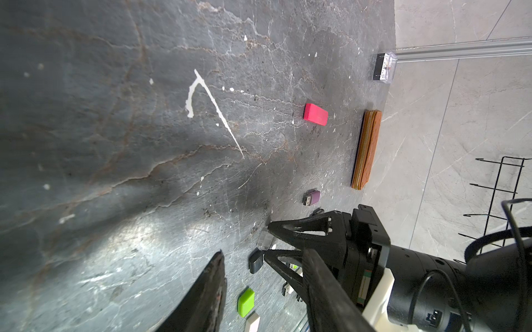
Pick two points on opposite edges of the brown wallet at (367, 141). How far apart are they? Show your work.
True size ≈ 18.7 cm
Edge pixels: (359, 189), (373, 110)
Size in the image = √((373 - 359)² + (189 - 110)²) = 80 px
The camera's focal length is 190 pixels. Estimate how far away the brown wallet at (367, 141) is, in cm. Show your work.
Distance from the camera = focal length × true size / size in the image = 190 × 18.7 / 80 = 44.4 cm
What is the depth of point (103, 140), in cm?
8.0
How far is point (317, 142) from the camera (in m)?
0.26
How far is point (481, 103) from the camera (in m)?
0.60
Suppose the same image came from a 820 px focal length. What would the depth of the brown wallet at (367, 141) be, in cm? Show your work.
Distance from the camera = focal length × true size / size in the image = 820 × 18.7 / 80 = 191.7 cm
